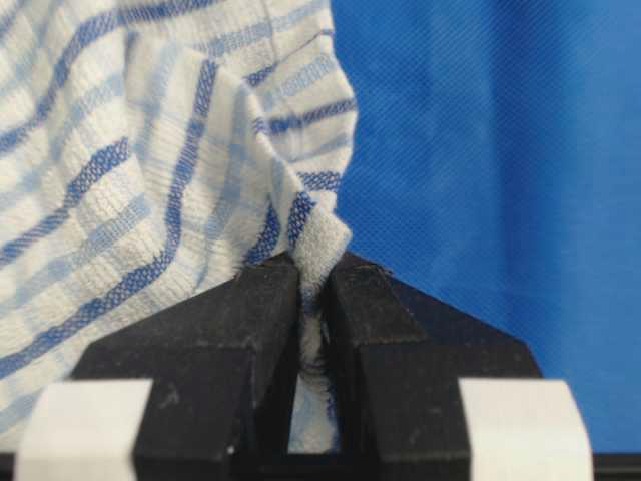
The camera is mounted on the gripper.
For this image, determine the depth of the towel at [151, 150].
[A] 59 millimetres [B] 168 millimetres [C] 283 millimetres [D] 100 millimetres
B

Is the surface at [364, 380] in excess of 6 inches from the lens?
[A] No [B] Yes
A

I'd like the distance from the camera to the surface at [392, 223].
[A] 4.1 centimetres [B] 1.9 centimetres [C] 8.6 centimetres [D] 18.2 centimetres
D

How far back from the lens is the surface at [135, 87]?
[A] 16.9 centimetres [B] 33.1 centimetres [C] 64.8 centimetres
A

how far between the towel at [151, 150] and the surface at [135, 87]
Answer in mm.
18 millimetres

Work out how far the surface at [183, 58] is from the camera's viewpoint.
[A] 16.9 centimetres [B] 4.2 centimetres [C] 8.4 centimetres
A

